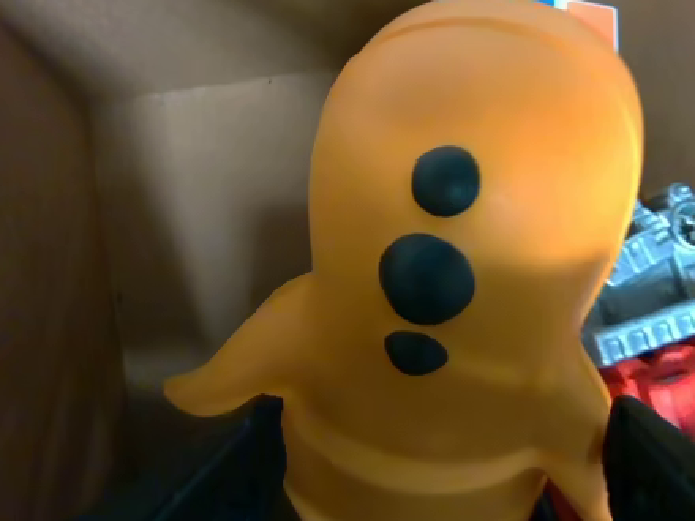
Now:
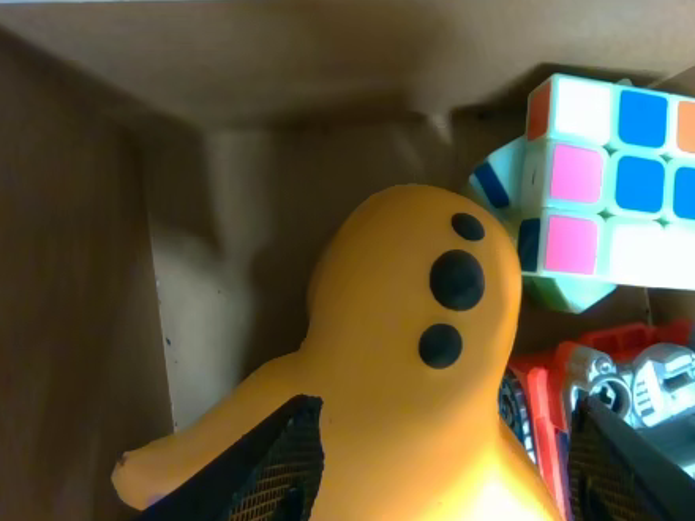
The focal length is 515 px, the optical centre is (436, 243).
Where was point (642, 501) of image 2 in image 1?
on the gripper
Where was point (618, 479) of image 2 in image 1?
on the gripper
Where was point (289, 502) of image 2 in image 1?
on the gripper
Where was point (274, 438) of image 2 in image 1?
on the gripper
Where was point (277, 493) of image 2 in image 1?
on the gripper
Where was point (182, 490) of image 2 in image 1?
on the gripper
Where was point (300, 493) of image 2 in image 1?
on the gripper
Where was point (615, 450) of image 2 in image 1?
on the gripper
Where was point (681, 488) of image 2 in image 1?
on the gripper
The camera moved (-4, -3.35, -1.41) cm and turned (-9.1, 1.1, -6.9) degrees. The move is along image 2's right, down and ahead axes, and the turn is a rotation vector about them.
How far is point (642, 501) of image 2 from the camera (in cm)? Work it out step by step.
Same point in image 1: it moves with the camera, so can't triangulate
Depth by eye ≈ 6.2 cm
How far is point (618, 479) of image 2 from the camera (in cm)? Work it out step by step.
Same point in image 1: it moves with the camera, so can't triangulate
Depth by eye ≈ 6.8 cm
